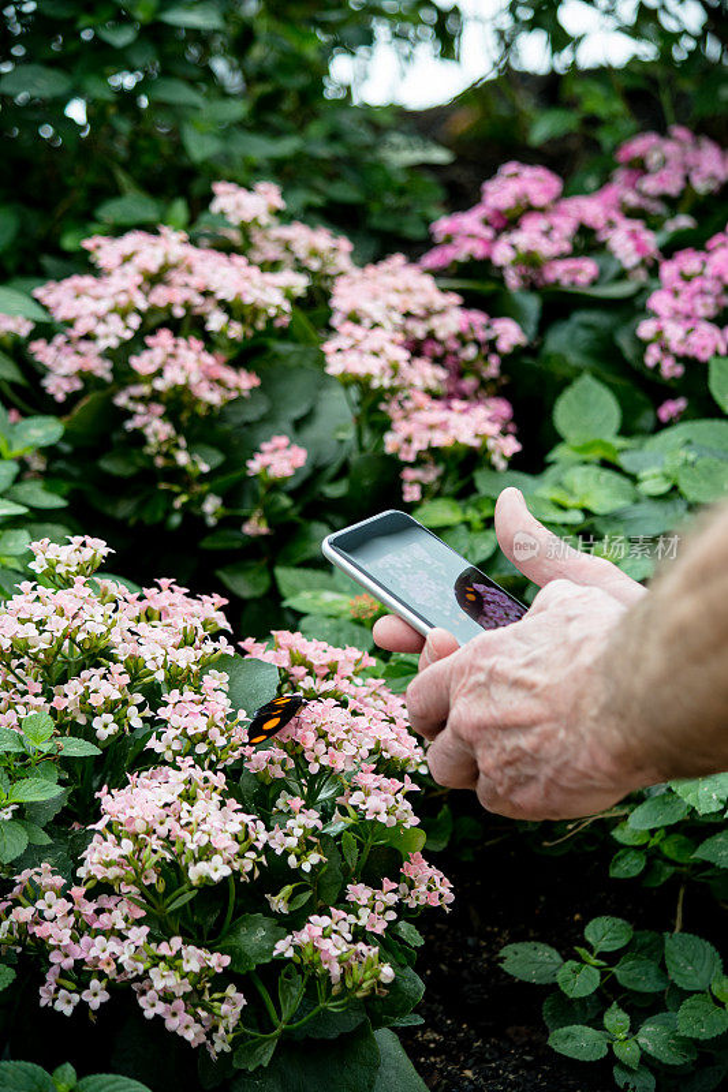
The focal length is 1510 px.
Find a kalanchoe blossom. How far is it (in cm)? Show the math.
Pixel: (336, 954)
Edge pixels: (292, 932), (389, 982)
Apparent size = √((389 − 292)² + (982 − 932)²) = 109 px
Real size ≈ 4.7 cm
Distance = focal length × real size ÷ apparent size = 1510 × 4.7 ÷ 109 = 65.1 cm
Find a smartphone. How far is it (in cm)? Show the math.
Pixel: (420, 578)
Edge pixels: (332, 534), (515, 621)
Apparent size = √((515 − 332)² + (621 − 534)²) = 203 px
Real size ≈ 10.5 cm
Distance = focal length × real size ÷ apparent size = 1510 × 10.5 ÷ 203 = 78.1 cm
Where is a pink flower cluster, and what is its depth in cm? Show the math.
Pixel: (422, 366)
Edge pixels: (359, 270), (496, 464)
Apparent size = √((496 − 359)² + (464 − 270)²) = 237 px
Real size ≈ 17.6 cm
Distance = focal length × real size ÷ apparent size = 1510 × 17.6 ÷ 237 = 112.1 cm
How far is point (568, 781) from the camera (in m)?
0.643
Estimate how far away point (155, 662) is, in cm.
70.9
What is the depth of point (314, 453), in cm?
112.0
